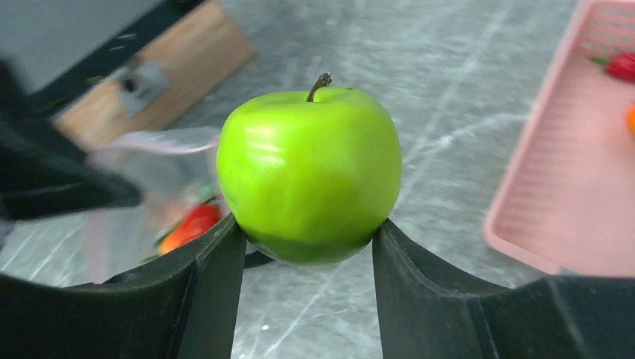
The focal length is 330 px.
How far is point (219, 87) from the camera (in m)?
0.585
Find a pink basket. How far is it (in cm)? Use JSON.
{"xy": [561, 218], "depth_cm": 34.5}
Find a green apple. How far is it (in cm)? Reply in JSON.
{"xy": [309, 155], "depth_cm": 10.1}
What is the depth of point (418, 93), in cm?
45.5
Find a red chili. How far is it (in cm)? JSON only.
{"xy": [618, 66], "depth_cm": 36.2}
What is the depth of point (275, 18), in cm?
60.2
